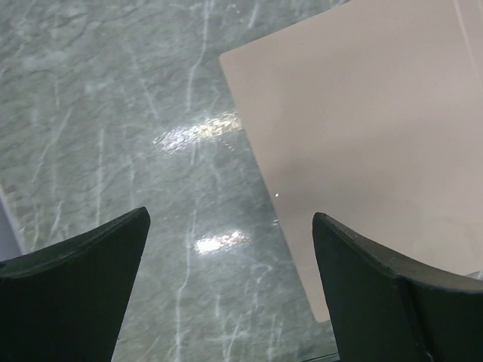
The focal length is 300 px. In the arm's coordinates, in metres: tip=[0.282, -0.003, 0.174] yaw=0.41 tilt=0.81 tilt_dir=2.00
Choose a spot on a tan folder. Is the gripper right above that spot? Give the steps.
Tan folder: pixel (358, 99)
Spot straight below the gripper: (240, 188)
Error right in the picture ~ 0.118 m
Error up in the picture ~ 0.091 m
Picture right, in the arm's axes = (cos(yaw), sin(yaw)) = (cos(0.41), sin(0.41)) = (0.917, 0.399)
Picture up, in the arm's axes = (-sin(yaw), cos(yaw)) = (-0.399, 0.917)
Move = error right * picture right + error up * picture up = 0.118 * (0.917, 0.399) + 0.091 * (-0.399, 0.917) = (0.072, 0.131) m
Target = tip + move = (0.282, -0.003) + (0.072, 0.131) = (0.354, 0.128) m
Distance to move = sqrt(0.072**2 + 0.131**2) = 0.149 m
Lined up (within 0.02 m)? 0.149 >= 0.02, so no
